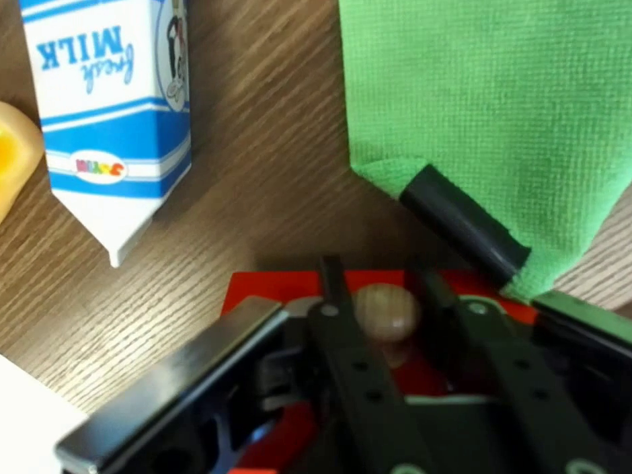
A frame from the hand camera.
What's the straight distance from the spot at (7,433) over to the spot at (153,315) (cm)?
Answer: 137.0 centimetres
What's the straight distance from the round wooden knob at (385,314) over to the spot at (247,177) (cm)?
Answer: 8.8 centimetres
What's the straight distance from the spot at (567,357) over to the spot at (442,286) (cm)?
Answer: 3.7 centimetres
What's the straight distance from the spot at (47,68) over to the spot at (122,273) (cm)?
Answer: 10.7 centimetres
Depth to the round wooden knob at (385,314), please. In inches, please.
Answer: 5.7 inches
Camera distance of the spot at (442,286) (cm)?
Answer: 14.3 centimetres
